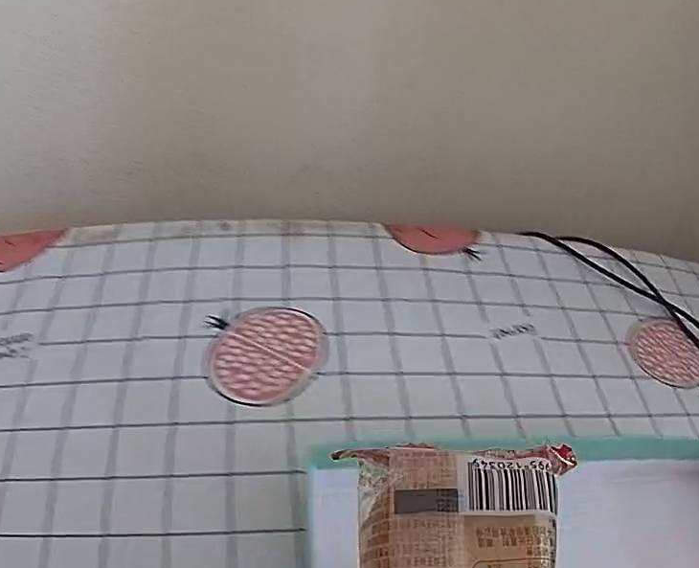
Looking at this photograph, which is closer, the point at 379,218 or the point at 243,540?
the point at 243,540

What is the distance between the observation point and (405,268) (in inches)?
15.00

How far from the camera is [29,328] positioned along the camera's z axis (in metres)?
0.319

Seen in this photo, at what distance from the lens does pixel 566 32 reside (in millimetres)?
383

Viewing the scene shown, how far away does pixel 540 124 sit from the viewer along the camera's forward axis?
1.412 ft

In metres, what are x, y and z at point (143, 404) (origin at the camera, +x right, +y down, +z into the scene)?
(-0.106, 0.055, 0.283)

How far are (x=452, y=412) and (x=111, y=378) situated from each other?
18.2cm

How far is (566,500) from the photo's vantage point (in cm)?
25.2

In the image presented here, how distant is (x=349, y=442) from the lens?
276mm

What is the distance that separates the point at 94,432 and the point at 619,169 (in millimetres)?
427

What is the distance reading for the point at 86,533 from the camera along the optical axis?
227 millimetres

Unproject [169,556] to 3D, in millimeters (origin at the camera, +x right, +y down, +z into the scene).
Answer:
(-81, 109, 223)

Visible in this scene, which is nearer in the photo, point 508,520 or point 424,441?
point 508,520

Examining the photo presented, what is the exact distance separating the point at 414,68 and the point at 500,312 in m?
0.186

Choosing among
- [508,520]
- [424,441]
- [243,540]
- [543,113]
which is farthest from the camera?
[543,113]

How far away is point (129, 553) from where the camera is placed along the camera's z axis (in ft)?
0.729

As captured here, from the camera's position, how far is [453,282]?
1.235 feet

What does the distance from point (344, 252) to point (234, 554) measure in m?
0.212

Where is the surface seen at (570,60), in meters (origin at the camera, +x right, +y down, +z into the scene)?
(0.152, -0.175, 0.397)

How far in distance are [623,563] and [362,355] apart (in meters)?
0.174

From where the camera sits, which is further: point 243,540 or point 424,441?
point 424,441

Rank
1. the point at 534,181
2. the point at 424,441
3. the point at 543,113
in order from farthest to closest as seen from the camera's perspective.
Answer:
the point at 534,181
the point at 543,113
the point at 424,441

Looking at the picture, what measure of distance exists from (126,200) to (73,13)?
15.9 cm
